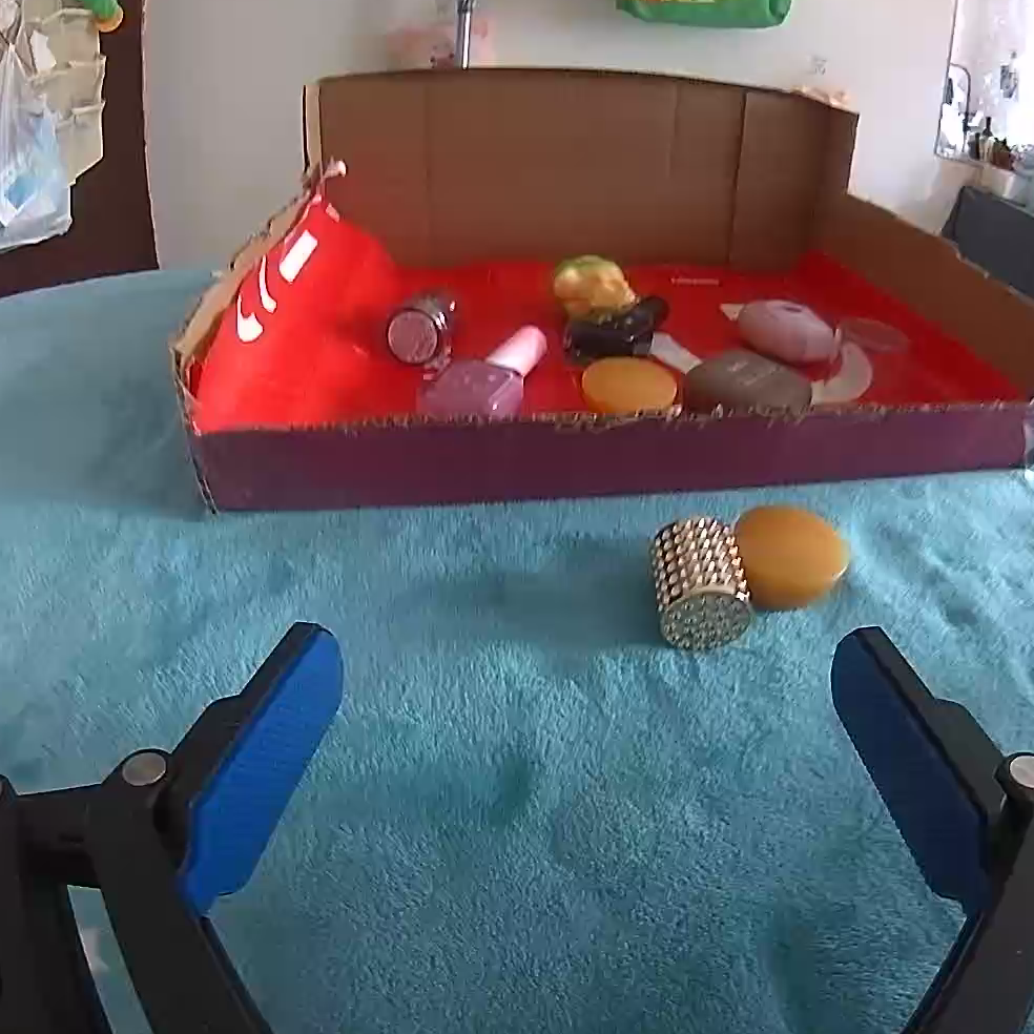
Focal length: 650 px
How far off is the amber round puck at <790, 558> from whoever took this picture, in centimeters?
About 18.3 cm

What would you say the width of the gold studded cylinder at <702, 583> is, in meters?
About 0.024 m

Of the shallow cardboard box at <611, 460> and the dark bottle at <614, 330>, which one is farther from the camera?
The dark bottle

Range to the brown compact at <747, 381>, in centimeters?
About 26.3 cm

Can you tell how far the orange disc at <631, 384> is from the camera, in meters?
About 0.254 m

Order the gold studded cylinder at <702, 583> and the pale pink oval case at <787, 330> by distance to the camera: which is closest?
The gold studded cylinder

